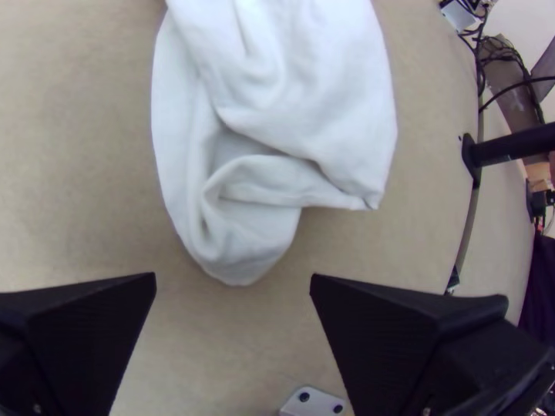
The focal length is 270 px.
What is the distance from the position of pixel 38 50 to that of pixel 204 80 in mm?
138

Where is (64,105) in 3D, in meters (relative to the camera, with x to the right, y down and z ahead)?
(-0.121, -0.063, 0.110)

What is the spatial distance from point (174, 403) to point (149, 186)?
0.131 m

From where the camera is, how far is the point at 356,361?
75 millimetres

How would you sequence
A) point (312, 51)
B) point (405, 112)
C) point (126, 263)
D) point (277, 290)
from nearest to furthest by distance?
point (312, 51)
point (126, 263)
point (277, 290)
point (405, 112)

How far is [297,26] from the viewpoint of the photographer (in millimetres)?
98

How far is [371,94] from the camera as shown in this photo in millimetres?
111

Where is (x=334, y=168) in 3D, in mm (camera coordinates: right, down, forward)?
(24, -16, 109)

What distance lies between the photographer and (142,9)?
132mm

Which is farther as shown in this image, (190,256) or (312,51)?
(190,256)

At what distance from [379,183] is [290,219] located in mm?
47

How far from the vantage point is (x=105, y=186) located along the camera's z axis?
4.66 inches

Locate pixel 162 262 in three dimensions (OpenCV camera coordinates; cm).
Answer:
(-5.9, 2.9, 12.7)

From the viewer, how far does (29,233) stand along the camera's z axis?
9.8 centimetres

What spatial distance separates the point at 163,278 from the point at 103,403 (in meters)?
0.079

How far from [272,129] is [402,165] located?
0.145 metres

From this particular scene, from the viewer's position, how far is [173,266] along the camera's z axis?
129 millimetres

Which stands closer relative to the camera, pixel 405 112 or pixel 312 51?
pixel 312 51

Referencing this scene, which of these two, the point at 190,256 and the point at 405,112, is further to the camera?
the point at 405,112

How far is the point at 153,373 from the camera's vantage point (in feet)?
0.386

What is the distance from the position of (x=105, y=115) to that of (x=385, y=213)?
7.70 inches

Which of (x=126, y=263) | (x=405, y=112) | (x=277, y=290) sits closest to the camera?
(x=126, y=263)

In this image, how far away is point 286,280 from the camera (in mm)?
153
